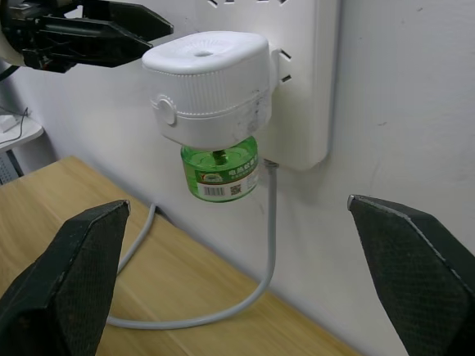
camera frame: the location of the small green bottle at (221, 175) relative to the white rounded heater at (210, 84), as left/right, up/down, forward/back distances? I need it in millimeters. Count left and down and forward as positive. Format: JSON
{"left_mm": -6, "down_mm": 38, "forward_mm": 37}
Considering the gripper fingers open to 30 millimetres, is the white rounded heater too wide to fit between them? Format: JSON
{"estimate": true}
